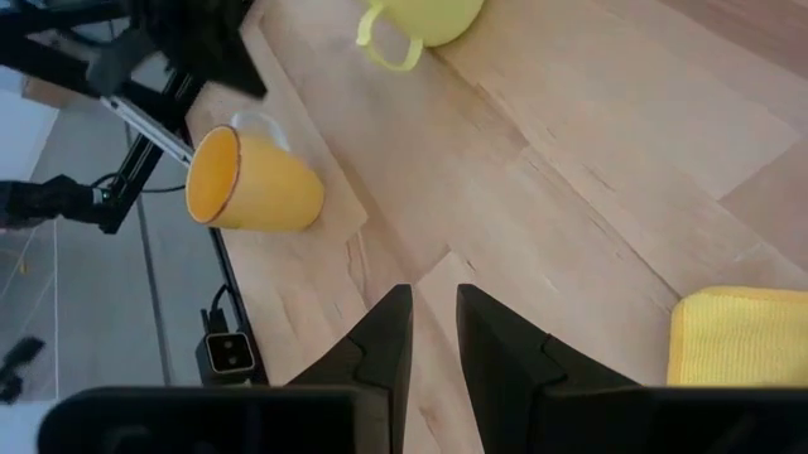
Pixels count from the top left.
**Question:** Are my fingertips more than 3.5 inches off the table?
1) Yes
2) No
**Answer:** 1

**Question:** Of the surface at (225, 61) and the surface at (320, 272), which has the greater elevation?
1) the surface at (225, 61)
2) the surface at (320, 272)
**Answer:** 1

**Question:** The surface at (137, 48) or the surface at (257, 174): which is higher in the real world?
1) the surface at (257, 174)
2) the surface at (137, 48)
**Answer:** 2

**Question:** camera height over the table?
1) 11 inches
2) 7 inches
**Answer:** 1

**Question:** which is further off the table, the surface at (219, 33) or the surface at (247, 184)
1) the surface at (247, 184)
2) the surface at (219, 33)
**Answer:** 2

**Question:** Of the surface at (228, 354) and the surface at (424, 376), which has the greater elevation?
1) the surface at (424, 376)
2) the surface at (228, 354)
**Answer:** 2

